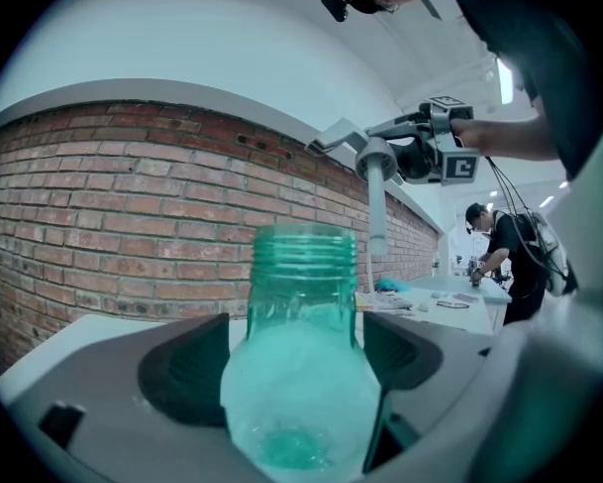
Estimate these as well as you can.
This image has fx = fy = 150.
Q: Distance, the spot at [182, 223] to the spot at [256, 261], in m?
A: 0.419
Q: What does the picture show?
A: A wide-angle wrist view shows a green-blue bottle without its top, a second gripper holding a part with a pale tube, and a person working in the background.
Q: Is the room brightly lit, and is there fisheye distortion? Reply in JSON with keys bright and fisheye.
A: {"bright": true, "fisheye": true}
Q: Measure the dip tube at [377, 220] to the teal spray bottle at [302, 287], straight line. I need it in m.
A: 0.150
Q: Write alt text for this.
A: An open, translucent teal bottle sits between gripper jaws in front of a brick wall.
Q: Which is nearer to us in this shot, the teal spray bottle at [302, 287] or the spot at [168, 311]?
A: teal spray bottle at [302, 287]
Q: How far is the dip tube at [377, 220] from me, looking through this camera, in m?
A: 0.181
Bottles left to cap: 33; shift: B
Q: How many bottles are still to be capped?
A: There are 33 bottles left to cap.
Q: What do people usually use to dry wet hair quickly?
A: A hair dryer
